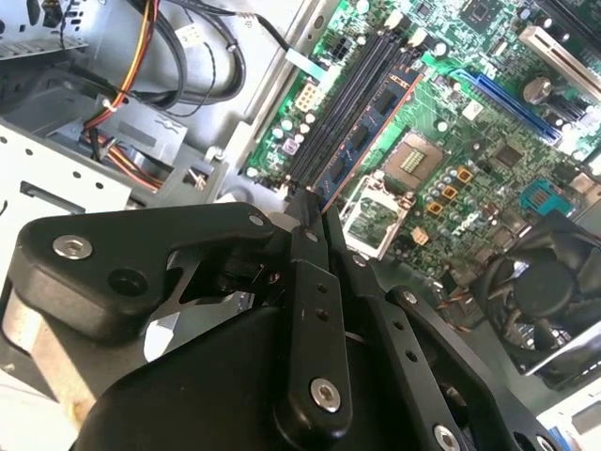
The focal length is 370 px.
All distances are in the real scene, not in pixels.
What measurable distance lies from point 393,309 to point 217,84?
0.26 meters

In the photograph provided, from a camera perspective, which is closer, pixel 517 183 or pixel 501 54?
pixel 501 54

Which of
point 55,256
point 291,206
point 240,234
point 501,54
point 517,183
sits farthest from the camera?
point 517,183

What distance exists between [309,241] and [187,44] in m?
0.22

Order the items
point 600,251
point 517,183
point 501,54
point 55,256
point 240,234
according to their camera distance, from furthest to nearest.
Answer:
point 517,183 > point 501,54 > point 600,251 > point 240,234 > point 55,256

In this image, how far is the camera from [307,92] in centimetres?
27.6

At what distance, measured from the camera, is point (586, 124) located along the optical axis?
11.70 inches

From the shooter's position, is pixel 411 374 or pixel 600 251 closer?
pixel 411 374

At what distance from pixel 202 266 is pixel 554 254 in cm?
26.7

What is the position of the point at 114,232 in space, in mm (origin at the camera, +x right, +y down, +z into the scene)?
(-39, 2, 77)

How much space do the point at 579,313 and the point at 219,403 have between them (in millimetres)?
255

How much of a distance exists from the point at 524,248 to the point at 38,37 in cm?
36.8

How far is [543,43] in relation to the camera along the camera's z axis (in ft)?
0.84

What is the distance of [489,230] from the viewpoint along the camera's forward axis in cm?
34.9

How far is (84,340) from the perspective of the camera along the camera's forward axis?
0.212 feet

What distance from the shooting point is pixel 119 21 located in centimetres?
26.9

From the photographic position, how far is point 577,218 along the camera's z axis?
29.7 cm

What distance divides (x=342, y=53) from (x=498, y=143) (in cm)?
15.1

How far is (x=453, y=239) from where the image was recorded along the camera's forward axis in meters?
0.35

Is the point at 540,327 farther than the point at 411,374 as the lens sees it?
Yes

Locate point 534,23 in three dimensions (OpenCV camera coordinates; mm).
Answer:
(167, -143, 261)

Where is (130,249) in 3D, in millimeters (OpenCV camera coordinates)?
(-34, 5, 75)

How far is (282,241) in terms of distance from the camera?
0.12m
